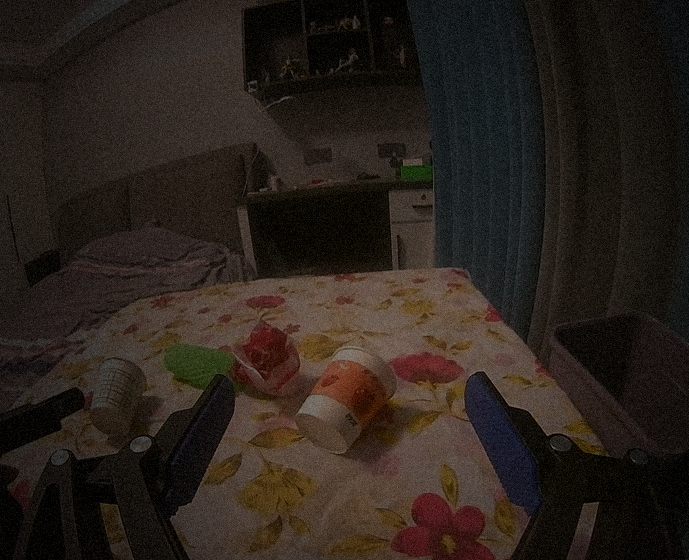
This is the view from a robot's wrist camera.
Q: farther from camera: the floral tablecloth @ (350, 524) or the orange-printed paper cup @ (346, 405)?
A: orange-printed paper cup
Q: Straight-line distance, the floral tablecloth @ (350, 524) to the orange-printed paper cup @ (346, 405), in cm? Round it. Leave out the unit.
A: 10
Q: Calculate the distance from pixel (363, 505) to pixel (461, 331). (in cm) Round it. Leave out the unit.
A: 30
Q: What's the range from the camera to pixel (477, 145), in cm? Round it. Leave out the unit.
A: 81
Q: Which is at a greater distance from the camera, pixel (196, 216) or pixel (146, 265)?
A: pixel (196, 216)
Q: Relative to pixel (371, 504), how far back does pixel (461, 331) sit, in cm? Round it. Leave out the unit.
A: 23
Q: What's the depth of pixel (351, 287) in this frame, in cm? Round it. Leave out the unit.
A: 63
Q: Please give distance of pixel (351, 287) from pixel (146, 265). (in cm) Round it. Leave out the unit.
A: 135
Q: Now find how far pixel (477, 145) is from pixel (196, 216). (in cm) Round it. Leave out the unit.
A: 155
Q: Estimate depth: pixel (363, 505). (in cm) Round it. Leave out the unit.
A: 20
